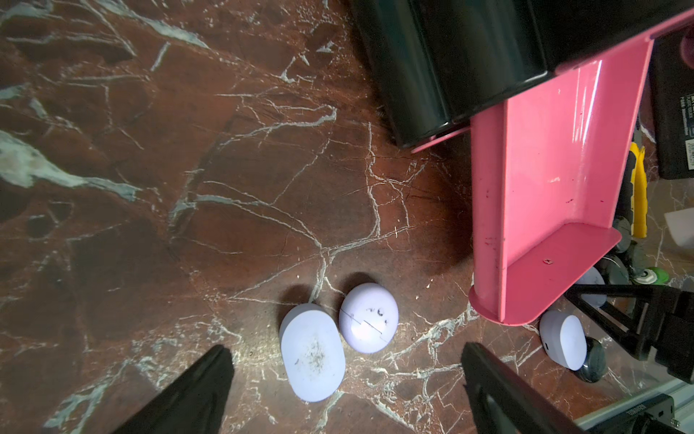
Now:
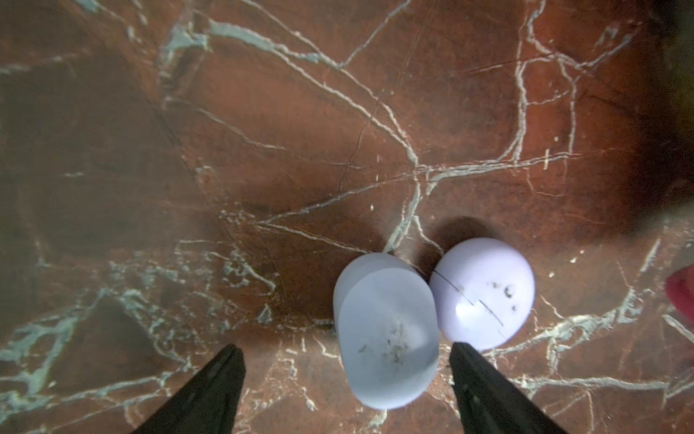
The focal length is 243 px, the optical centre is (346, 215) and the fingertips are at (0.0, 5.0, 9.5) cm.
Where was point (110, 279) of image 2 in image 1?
[132, 352]
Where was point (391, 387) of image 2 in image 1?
[318, 383]
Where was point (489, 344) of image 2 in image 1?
[378, 348]
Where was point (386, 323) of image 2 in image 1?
[308, 343]
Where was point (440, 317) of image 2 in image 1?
[345, 335]
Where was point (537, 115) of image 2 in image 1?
[384, 210]
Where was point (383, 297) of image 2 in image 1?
[305, 328]
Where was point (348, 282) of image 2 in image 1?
[284, 324]
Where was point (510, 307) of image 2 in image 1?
[383, 321]
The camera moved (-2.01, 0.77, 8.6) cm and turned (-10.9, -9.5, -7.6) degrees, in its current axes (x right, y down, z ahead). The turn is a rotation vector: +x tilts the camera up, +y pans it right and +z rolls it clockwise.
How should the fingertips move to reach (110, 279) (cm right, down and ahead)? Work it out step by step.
Match in image 1: (132, 352)
Lens distortion: small
Corrected for the turn = (132, 352) rotated by (10.9, 9.5, 7.6) degrees = (196, 264)
Shift in x = 196 - 110 = 86 px
Pixels from centre = 196 - 346 = -150 px
Depth = (focal length * move right - pixels from centre * move ahead) / shift = (243 * (-2.01) - (-150) * 8.6) / 86 = (-488.43 - (-1290)) / 86 = 801.57 / 86 = 9.3 cm
Right of the camera: about -9.1 cm
Down from the camera: about 2.3 cm
Offset = (right, down, depth) - fingertips = (-9.1, 2.3, 9.3) - (0.0, 5.0, 9.5) = (-9.1, -2.7, -0.2) cm
Would the fingertips close on that exact spot? no
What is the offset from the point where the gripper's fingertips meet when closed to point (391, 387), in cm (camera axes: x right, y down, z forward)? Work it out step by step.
Match in image 1: (318, 383)
Lens distortion: small
Corrected for the turn = (318, 383) rotated by (10.9, 9.5, 7.6) degrees = (342, 319)
Shift in y = 319 - 387 = -68 px
Pixels from centre = 319 - 215 = 104 px
Depth = (focal length * move down - pixels from centre * move ahead) / shift = (243 * 0.77 - 104 * 8.6) / (-68) = (187.11 - 894.4) / (-68) = -707.29 / (-68) = 10.4 cm
Right of the camera: about 1.9 cm
Down from the camera: about 6.9 cm
Offset = (right, down, depth) - fingertips = (1.9, 6.9, 10.4) - (0.0, 5.0, 9.5) = (1.9, 1.9, 0.9) cm
Would the fingertips close on that exact spot? no
